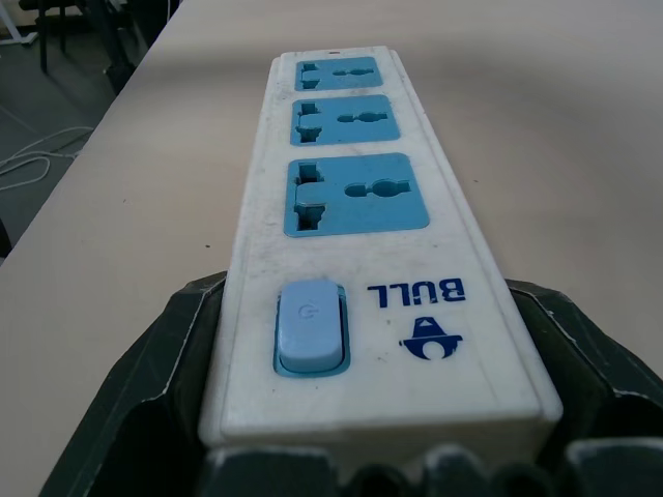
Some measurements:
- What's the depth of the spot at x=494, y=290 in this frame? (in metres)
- Estimated at 0.074 metres.
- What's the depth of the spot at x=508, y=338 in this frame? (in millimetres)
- It's roughly 68 millimetres from the lens.
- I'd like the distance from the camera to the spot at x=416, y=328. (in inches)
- The spot at x=416, y=328 sits about 2.8 inches away.
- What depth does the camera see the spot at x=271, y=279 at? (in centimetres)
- I'd estimate 7.9 centimetres.
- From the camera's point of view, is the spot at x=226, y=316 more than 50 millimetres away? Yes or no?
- Yes
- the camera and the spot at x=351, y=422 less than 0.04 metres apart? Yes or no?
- No
